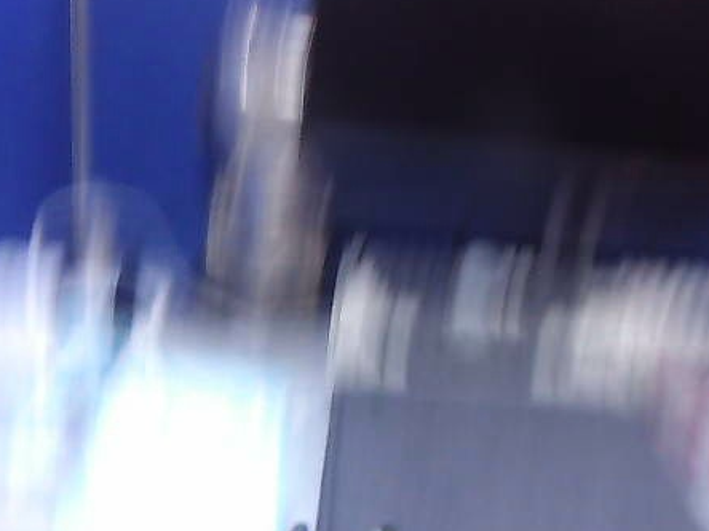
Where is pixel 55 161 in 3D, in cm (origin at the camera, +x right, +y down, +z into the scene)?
(-28.3, -9.9, 71.6)

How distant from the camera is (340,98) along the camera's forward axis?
62.9 centimetres

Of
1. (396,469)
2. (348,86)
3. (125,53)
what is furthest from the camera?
(125,53)

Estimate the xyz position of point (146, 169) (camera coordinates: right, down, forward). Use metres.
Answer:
(-0.219, -0.102, 0.787)

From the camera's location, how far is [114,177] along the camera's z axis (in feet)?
2.589

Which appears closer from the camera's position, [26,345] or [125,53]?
[26,345]

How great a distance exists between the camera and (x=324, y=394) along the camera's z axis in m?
0.697

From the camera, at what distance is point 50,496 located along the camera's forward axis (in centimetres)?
47.4

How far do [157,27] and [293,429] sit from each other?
1.381ft

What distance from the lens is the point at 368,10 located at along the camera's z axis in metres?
0.608

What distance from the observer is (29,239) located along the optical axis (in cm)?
66.8

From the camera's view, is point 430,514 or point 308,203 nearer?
point 430,514

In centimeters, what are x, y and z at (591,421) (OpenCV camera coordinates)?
(20.7, 13.7, 62.4)

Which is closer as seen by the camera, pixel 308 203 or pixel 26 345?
pixel 26 345

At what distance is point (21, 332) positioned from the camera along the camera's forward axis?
0.528 meters

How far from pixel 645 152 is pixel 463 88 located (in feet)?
0.613

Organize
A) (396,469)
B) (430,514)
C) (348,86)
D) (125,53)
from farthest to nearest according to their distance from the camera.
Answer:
(125,53) → (348,86) → (396,469) → (430,514)

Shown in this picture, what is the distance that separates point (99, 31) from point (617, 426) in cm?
62.3

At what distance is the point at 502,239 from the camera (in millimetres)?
801

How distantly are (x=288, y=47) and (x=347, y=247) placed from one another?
239mm

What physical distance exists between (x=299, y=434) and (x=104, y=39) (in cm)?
43.9

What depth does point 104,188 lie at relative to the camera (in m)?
0.793

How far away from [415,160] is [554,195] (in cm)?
13.8
